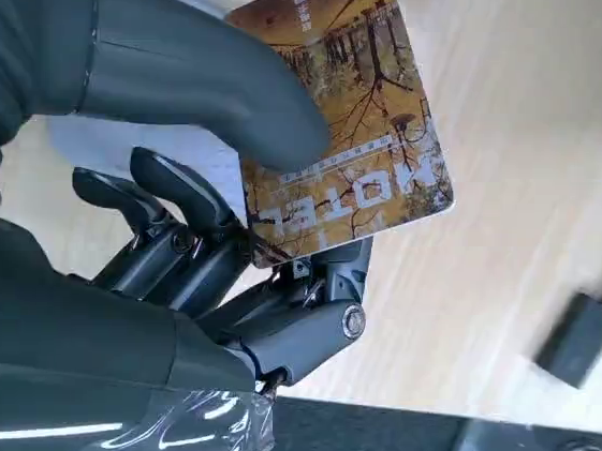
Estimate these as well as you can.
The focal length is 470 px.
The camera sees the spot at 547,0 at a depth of 282 mm.
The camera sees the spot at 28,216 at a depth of 228 mm.
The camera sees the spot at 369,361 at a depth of 309 mm.
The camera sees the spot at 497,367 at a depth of 368 mm.
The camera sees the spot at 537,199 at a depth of 331 mm.
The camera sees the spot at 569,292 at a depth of 378 mm.
